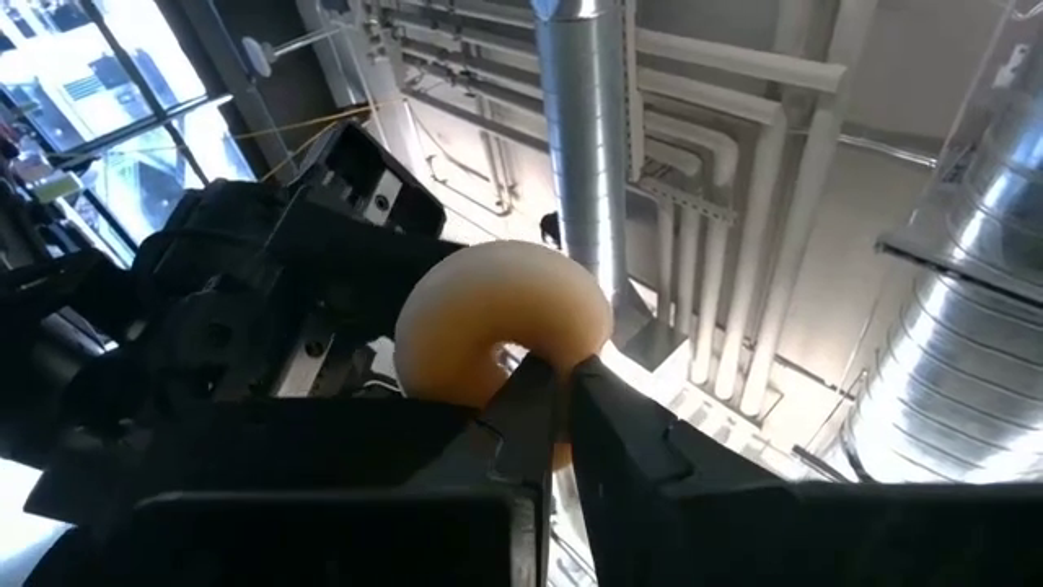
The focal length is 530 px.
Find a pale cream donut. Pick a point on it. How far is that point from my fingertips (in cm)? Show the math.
Where the fingertips would meet: at (569, 383), depth ≈ 10.9 cm
Pale cream donut: at (509, 292), depth ≈ 9.7 cm
Forward = object depth - fingertip depth = 9.7 - 10.9 = -1.2 cm
Right of the fingertips ≈ -1.2 cm
Down from the fingertips ≈ -1.9 cm
Total distance = √(forward² + right² + down²) = √((-1.2)² + (-1.2)² + (-1.9)²) = 2.5 cm
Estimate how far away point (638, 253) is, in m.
2.728
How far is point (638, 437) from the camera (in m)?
0.070
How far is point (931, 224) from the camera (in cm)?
145.8
